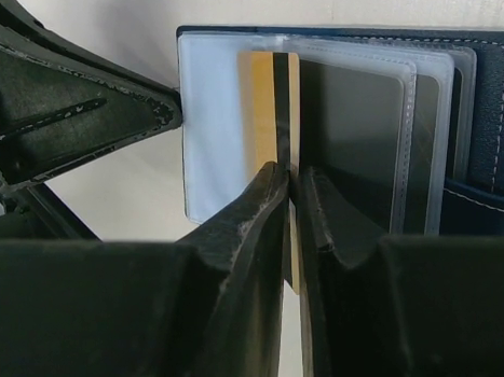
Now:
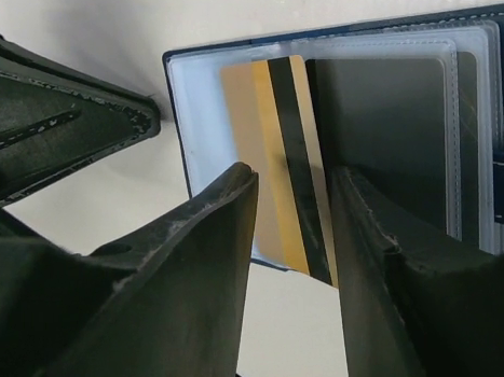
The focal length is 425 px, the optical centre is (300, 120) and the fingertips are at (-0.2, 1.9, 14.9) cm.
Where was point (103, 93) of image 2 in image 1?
[128, 83]
